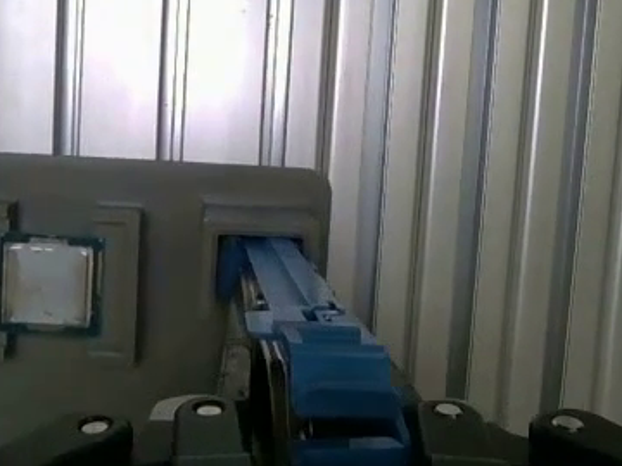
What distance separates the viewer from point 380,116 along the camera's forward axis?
0.861ft

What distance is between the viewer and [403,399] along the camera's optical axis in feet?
0.408

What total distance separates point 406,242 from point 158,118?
0.107 metres

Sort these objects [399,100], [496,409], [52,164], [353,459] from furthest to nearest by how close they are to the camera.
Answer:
[496,409]
[399,100]
[52,164]
[353,459]

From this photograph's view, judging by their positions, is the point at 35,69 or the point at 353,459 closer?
the point at 353,459

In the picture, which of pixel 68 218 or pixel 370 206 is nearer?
pixel 68 218

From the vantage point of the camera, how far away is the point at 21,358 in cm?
25.1

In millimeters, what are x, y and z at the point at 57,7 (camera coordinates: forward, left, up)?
(239, 93, 83)

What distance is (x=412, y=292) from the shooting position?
27.7cm

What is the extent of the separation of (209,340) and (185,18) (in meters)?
0.122

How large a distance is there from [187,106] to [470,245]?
0.124 metres

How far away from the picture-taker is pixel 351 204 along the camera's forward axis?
10.47 inches

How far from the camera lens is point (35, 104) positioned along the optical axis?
243 millimetres

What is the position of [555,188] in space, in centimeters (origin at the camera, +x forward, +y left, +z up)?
(27.6, -9.6, 1.8)

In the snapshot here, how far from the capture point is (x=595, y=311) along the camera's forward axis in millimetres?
288

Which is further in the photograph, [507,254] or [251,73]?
[507,254]

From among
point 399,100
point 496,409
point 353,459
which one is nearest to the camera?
point 353,459

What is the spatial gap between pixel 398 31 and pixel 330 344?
162 millimetres

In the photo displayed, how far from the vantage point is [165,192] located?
24.7 cm

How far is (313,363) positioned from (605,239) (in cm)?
20.0

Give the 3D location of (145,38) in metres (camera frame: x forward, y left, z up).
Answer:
(0.245, 0.061, 0.072)

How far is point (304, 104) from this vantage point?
0.257m
